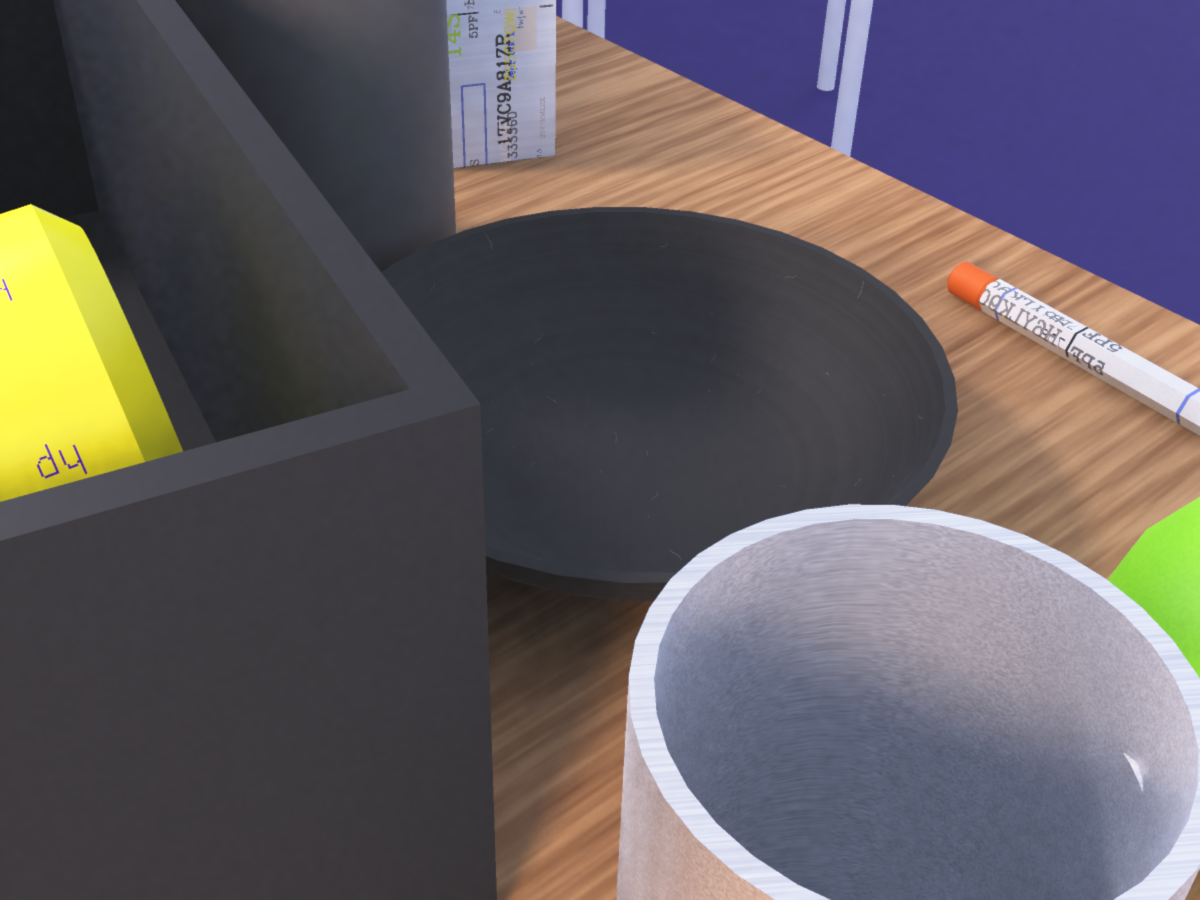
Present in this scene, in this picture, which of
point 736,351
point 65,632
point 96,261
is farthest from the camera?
point 736,351

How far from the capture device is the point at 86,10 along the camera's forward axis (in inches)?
14.35

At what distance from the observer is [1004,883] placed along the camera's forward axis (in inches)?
8.74

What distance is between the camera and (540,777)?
0.959 ft

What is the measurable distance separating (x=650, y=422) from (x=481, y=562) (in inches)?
6.89

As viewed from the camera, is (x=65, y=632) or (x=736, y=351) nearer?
(x=65, y=632)

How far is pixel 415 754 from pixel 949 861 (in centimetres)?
8.7

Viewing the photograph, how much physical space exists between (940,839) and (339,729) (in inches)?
3.81

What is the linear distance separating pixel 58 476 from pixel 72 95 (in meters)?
0.264

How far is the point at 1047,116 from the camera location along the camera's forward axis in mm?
2283

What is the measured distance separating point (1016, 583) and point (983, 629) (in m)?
0.011

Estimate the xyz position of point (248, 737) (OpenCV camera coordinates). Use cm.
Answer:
(-5.1, 4.2, 20.7)

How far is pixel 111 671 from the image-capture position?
18.8 centimetres

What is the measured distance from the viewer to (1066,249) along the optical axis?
1.957 meters

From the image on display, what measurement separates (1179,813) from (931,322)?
276 mm

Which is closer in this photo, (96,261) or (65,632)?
(65,632)

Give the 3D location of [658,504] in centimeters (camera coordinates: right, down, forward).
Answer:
(1.4, 1.3, 35.4)

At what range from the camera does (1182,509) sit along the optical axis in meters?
0.279

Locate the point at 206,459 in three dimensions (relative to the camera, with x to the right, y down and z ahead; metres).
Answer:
(-0.050, 0.001, 0.181)

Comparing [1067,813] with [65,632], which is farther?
[1067,813]

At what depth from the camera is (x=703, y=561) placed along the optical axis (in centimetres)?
18.7

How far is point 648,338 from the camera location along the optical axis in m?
0.404

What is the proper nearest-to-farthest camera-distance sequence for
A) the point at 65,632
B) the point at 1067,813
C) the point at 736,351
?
the point at 65,632 → the point at 1067,813 → the point at 736,351
